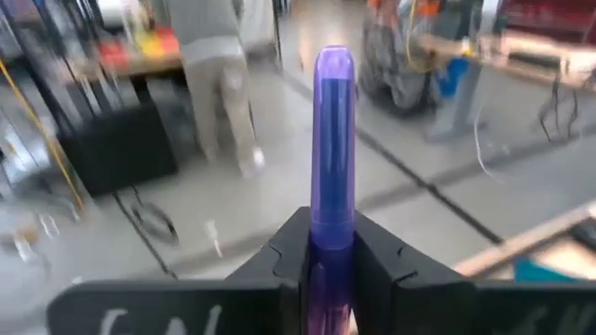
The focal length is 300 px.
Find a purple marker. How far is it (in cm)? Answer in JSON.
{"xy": [332, 148], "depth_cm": 7.9}
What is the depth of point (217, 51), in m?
1.86
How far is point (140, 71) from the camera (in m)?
2.02
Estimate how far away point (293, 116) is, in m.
3.31
